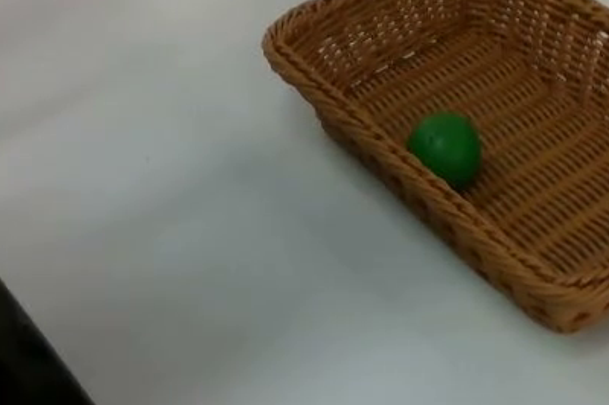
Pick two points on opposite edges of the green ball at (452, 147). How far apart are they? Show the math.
Real size ≈ 4.3 cm
Edges: (423, 120), (478, 171)
Size in the image = √((478 - 423)² + (171 - 120)²) = 75 px
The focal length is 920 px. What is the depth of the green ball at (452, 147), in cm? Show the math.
Distance = focal length × real size / size in the image = 920 × 4.3 / 75 = 52.7 cm
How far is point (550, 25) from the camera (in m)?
0.605
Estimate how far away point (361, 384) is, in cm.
47.5
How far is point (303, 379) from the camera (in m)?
0.479
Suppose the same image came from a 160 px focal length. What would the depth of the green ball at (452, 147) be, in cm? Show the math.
Distance = focal length × real size / size in the image = 160 × 4.3 / 75 = 9.2 cm
